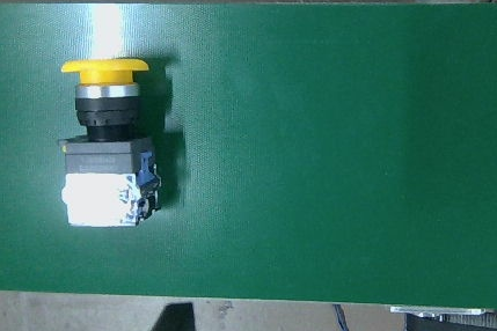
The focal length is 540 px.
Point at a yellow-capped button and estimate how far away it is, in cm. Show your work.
Pixel: (96, 72)
Edge pixels: (61, 71), (133, 71)
Size in pixels = 133 − 61 = 72 px
Real size ≈ 3.3 cm
Depth = focal length × real size / size in pixels = 540 × 3.3 / 72 = 24.8 cm
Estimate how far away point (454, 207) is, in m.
0.27
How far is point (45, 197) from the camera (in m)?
0.28
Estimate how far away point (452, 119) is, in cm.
26.5
